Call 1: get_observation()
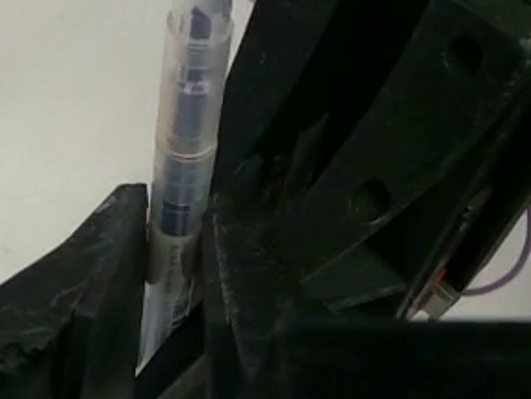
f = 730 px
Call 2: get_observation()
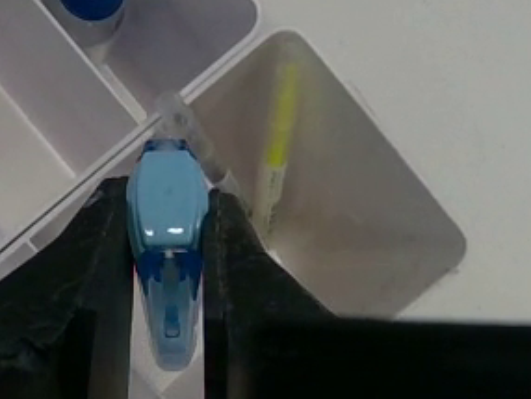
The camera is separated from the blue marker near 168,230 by 0.13 m.
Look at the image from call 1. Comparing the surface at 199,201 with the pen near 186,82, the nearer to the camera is the pen near 186,82.
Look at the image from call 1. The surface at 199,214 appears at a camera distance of 0.14 m.
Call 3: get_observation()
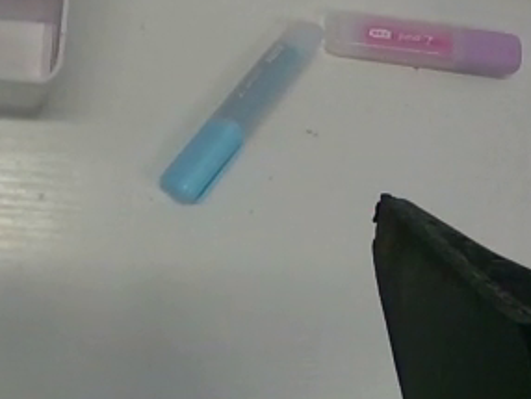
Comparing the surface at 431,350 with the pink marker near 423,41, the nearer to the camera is the surface at 431,350.
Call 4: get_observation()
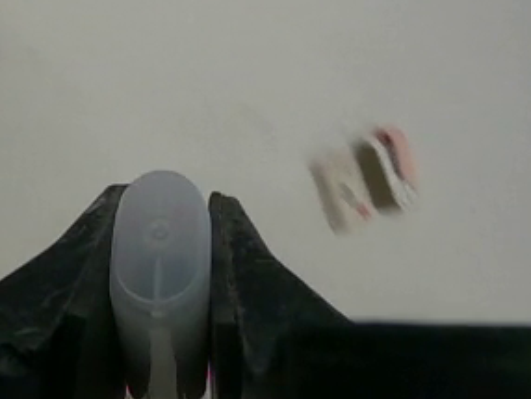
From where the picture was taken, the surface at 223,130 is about 0.50 m away.
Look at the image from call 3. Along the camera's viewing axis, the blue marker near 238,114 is 0.37 m out.
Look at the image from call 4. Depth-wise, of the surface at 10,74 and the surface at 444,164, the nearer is the surface at 10,74.
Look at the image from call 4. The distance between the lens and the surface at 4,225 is 0.40 m.
